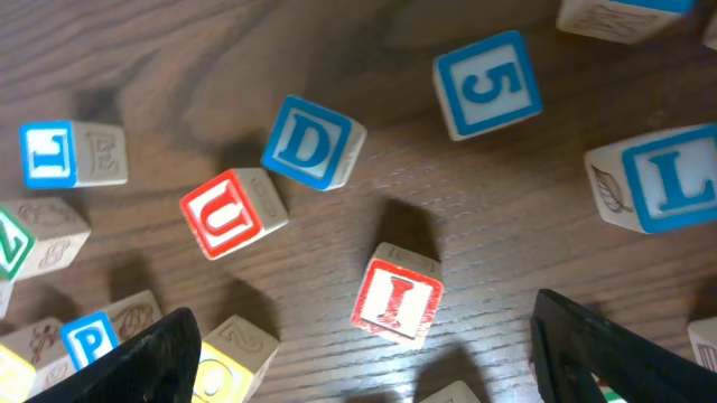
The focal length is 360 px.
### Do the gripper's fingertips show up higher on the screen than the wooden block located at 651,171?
No.

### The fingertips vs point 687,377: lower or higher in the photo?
Higher.

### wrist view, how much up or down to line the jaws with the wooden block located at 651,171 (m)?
Up: 0.030 metres.

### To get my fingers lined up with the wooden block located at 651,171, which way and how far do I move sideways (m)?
Right: 0.098 metres.

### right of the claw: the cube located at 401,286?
Yes.

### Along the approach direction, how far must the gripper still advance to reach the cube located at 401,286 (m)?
0.042 metres.

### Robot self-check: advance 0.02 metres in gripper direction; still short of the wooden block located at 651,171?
Yes.

